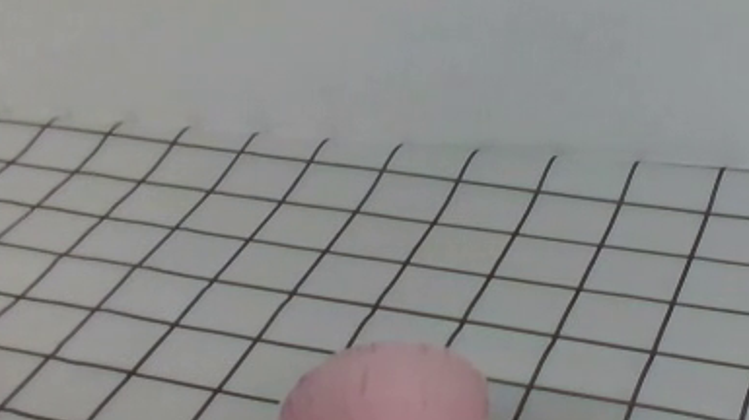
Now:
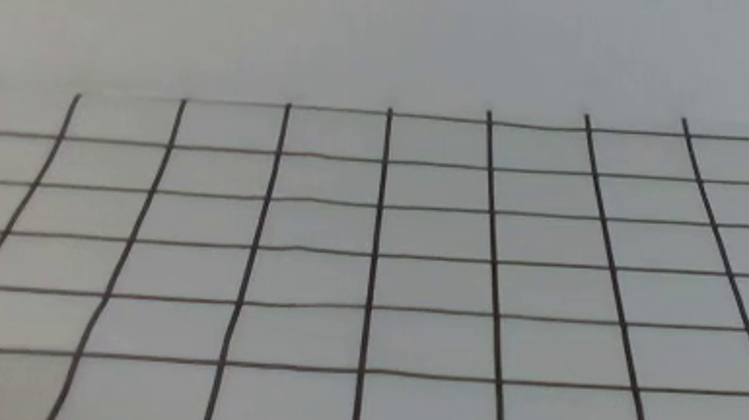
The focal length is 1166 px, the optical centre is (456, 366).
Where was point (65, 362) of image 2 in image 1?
[622, 410]
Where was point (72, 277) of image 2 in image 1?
[628, 333]
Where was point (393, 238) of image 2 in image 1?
out of view
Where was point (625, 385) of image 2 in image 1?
out of view
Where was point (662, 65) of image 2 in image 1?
out of view
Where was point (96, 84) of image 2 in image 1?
[650, 153]
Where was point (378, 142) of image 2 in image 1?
out of view
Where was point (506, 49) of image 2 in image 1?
out of view
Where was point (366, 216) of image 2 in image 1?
out of view
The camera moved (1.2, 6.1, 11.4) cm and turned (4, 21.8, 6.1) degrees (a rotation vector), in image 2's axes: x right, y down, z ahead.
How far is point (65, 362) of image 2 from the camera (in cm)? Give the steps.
In image 1: (622, 410)
Lens distortion: small
With the camera's turn undone = (622, 410) rotated by (-4, -21.8, -6.1) degrees = (181, 500)
Disparity in y = 500 - 362 = 138 px
Pixels from centre = 500 - 366 = 134 px
Depth = (focal length * move down - pixels from centre * move ahead) / disparity = (1166 * 6.1 - 134 * 11.4) / 138 = (7112.6 - 1527.6) / 138 = 5585 / 138 = 40.5 cm
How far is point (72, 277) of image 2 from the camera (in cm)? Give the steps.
In image 1: (628, 333)
Lens distortion: small
With the camera's turn undone = (628, 333) rotated by (-4, -21.8, -6.1) degrees = (179, 421)
Disparity in y = 421 - 277 = 144 px
Pixels from centre = 421 - 366 = 55 px
Depth = (focal length * move down - pixels from centre * move ahead) / disparity = (1166 * 6.1 - 55 * 11.4) / 144 = (7112.6 - 627) / 144 = 6485.6 / 144 = 45.0 cm
